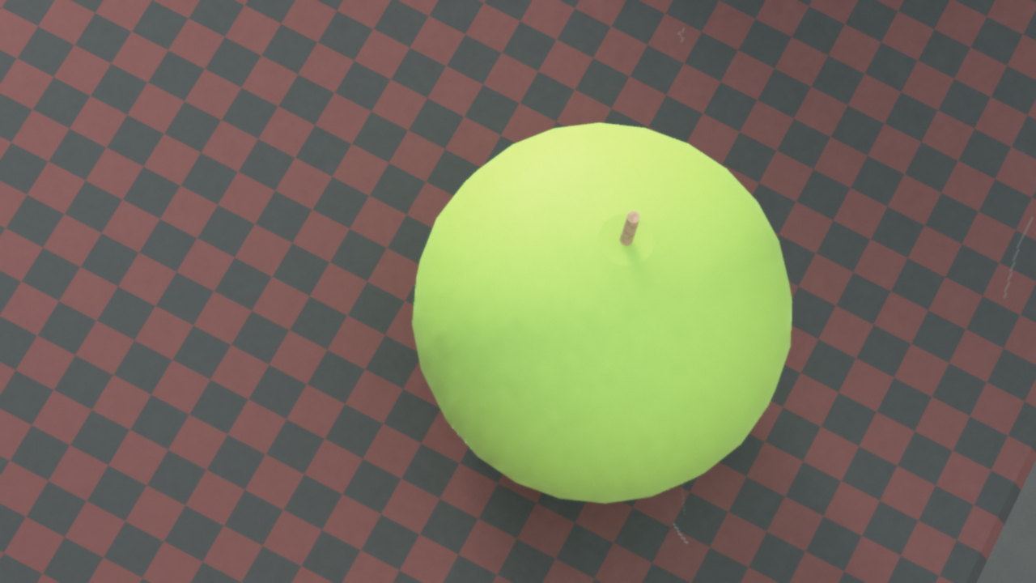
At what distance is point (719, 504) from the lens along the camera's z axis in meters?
0.752

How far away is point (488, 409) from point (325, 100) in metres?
0.101

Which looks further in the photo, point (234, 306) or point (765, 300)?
point (234, 306)

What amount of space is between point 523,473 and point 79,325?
9.9 centimetres

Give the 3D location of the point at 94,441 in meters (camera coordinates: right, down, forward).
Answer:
(-0.083, 0.029, 0.743)

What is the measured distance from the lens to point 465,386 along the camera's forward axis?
70.8 cm

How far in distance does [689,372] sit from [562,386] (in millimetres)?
24

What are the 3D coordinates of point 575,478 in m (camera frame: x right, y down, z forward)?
(0.011, 0.035, 0.711)

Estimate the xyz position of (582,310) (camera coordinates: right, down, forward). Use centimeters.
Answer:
(1.2, 0.3, 69.4)

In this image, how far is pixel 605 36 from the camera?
31.18 inches

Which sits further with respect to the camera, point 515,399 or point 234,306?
point 234,306

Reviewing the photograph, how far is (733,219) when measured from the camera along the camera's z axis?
71.0cm

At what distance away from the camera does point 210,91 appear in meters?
0.777

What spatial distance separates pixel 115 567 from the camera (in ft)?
2.404

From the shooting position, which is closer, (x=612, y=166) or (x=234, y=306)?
(x=612, y=166)

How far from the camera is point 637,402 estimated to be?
698mm

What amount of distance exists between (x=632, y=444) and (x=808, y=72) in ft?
0.408

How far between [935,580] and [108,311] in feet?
0.567

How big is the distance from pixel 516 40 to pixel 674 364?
0.385 ft

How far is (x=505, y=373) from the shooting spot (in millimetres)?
700

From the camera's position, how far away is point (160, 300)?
29.78 inches
